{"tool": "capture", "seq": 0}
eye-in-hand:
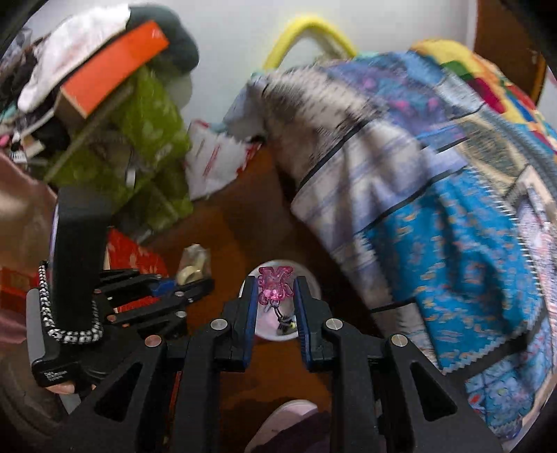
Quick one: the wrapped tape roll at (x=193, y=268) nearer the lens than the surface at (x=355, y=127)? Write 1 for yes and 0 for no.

1

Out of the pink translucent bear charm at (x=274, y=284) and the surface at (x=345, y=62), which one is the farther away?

Depth comparison of the pink translucent bear charm at (x=274, y=284) and the surface at (x=345, y=62): the farther is the surface at (x=345, y=62).

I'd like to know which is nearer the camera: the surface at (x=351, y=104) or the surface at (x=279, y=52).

Of the surface at (x=351, y=104) and the surface at (x=279, y=52), the camera is closer to the surface at (x=351, y=104).

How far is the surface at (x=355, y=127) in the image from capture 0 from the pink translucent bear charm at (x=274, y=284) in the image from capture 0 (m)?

Straight-line distance, the surface at (x=355, y=127) in the image from capture 0 to the pink translucent bear charm at (x=274, y=284) in the image from capture 0: 0.224 m.

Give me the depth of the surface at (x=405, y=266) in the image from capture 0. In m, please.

The surface at (x=405, y=266) in the image from capture 0 appears at a camera distance of 0.228 m.

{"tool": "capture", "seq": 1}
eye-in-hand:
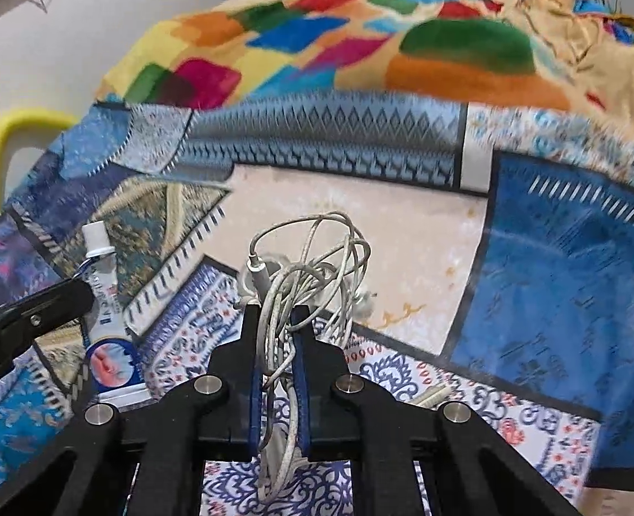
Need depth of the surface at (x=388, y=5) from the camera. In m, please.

The range from the camera to the surface at (x=388, y=5) is 0.573 m.

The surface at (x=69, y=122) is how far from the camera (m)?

The distance between the camera and the surface at (x=69, y=122) comes out to 0.900 m.

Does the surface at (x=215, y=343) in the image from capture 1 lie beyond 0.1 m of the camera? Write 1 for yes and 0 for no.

1

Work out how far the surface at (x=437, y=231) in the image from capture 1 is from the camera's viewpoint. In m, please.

The estimated depth of the surface at (x=437, y=231) in the image from capture 1 from the camera is 0.253 m.

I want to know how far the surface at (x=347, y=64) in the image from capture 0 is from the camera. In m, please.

The distance between the camera and the surface at (x=347, y=64) in the image from capture 0 comes out to 0.310 m.

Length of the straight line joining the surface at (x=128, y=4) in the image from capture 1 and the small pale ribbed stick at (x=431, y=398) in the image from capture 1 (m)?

The actual distance between the surface at (x=128, y=4) in the image from capture 1 and the small pale ribbed stick at (x=431, y=398) in the image from capture 1 is close to 1.604 m.

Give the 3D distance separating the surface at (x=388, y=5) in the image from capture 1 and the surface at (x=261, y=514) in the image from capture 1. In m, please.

Measured point to point, the surface at (x=388, y=5) in the image from capture 1 and the surface at (x=261, y=514) in the image from capture 1 are 0.802 m apart.

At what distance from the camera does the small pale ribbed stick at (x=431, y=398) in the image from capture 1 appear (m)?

The small pale ribbed stick at (x=431, y=398) in the image from capture 1 has a depth from the camera of 0.170 m.

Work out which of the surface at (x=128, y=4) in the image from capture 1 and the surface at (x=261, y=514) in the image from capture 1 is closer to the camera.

Between the surface at (x=128, y=4) in the image from capture 1 and the surface at (x=261, y=514) in the image from capture 1, the one that comes first in depth is the surface at (x=261, y=514) in the image from capture 1.

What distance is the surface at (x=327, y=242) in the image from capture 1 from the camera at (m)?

The z-distance from the camera to the surface at (x=327, y=242) in the image from capture 1 is 0.256 m.

